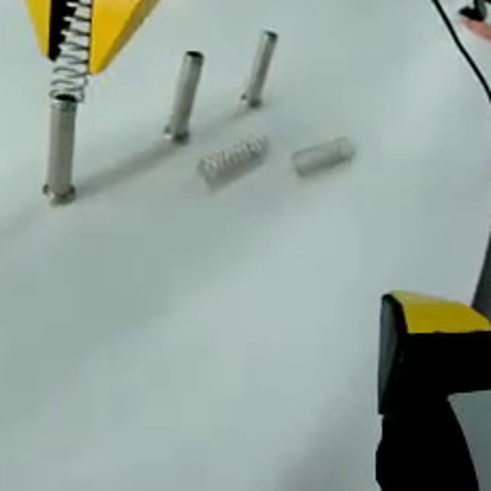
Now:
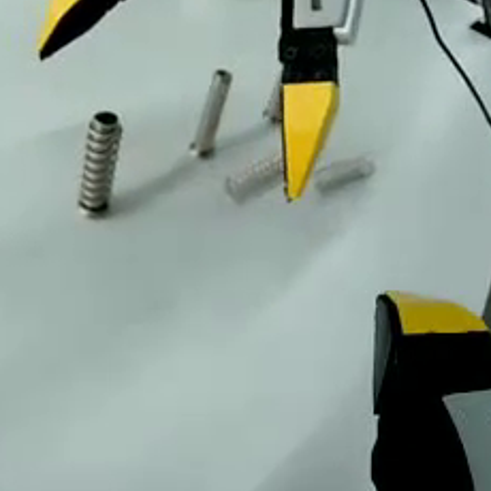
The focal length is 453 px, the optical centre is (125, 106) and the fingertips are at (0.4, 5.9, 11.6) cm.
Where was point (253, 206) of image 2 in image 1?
[228, 190]
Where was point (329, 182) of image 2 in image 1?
[308, 165]
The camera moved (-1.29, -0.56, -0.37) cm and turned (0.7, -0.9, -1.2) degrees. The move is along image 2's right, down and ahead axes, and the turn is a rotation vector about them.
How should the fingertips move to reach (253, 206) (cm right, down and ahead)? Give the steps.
Match in image 1: (228, 190)
Lens distortion: too large to triangulate
Estimated depth ≈ 25.7 cm
Right of the camera ≈ 7.6 cm
Down from the camera ≈ 5.9 cm
Offset = (right, down, depth) - fingertips = (7.6, 5.9, 25.7) - (0.4, 5.9, 11.6) = (7.2, 0.0, 14.1) cm
Between the fingers? no
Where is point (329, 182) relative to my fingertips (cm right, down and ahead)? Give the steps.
Match in image 1: (308, 165)
Lens distortion: too large to triangulate
Estimated depth ≈ 27.7 cm
Right of the camera ≈ 13.6 cm
Down from the camera ≈ 5.1 cm
Offset = (right, down, depth) - fingertips = (13.6, 5.1, 27.7) - (0.4, 5.9, 11.6) = (13.2, -0.8, 16.1) cm
Between the fingers? no
